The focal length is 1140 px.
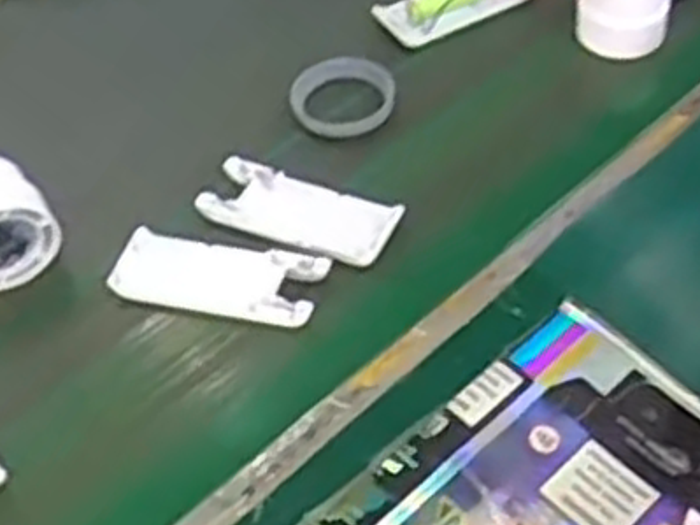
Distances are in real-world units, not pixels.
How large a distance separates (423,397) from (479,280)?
79mm

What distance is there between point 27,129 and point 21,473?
0.305 meters

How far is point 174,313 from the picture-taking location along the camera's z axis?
1.921 feet

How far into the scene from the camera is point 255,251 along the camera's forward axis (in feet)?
1.969

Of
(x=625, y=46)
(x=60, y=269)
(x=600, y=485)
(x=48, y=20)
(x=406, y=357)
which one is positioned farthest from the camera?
(x=48, y=20)

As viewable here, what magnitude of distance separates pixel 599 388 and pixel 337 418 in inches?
4.74

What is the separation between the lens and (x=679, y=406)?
0.513 m

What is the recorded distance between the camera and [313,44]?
33.39 inches

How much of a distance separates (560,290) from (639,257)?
0.155 ft

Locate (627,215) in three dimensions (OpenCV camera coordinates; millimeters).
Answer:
(143, -24, 580)

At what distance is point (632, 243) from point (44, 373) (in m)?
0.297

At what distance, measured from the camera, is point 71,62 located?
795 mm

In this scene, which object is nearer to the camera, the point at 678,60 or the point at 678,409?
the point at 678,409

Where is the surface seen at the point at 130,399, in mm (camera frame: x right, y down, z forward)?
(-103, 64, 558)

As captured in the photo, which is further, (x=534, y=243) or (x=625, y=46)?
(x=625, y=46)

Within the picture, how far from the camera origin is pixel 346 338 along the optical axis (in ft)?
1.881

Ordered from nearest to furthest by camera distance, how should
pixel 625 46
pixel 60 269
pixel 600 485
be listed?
pixel 600 485
pixel 60 269
pixel 625 46

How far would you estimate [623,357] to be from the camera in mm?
529

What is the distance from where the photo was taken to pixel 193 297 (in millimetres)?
589

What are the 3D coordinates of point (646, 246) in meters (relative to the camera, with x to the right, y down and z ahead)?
(0.150, -0.008, 0.569)

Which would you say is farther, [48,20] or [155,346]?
[48,20]

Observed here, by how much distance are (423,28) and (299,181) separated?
15.4 cm

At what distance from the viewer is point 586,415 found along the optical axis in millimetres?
516
